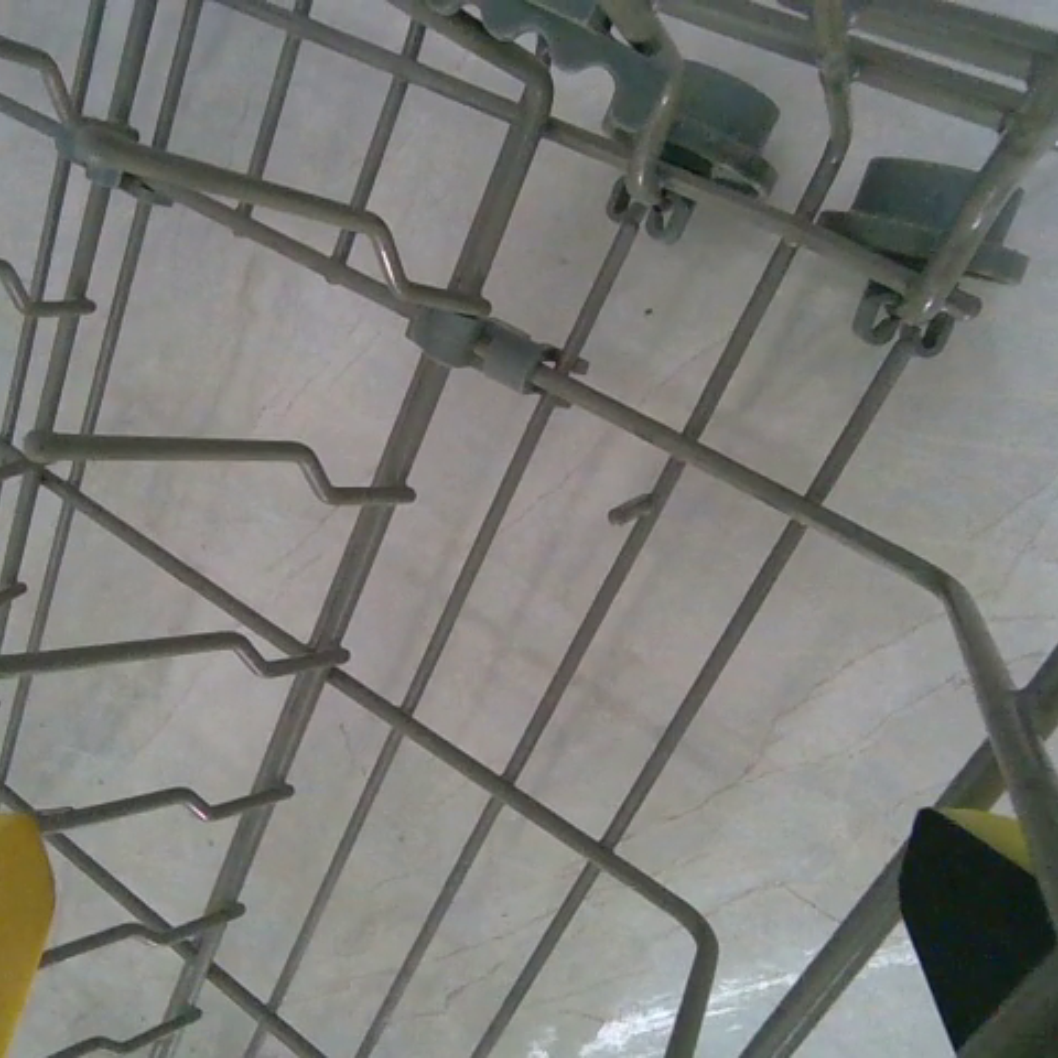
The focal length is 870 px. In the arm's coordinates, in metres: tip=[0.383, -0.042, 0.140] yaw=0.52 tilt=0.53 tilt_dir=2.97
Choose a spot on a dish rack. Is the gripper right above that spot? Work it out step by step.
Dish rack: pixel (684, 133)
Where the gripper would land: (692, 613)
Offset right in the image ≈ 0.003 m
Offset up in the image ≈ 0.101 m
Image right, in the arm's axes = (cos(yaw), sin(yaw)) = (cos(0.52), sin(0.52)) = (0.868, 0.497)
Image up, in the arm's axes = (-sin(yaw), cos(yaw)) = (-0.497, 0.868)
Move = offset right · image right + offset up · image up = 0.003 · (0.868, 0.497) + 0.101 · (-0.497, 0.868) = (-0.048, 0.089) m
Target = tip + move = (0.383, -0.042) + (-0.048, 0.089) = (0.335, 0.047) m
Length of the move = √((-0.048)² + 0.089²) = 0.101 m
Lined up (within 0.02 m)? 0.101 ≥ 0.02, so no
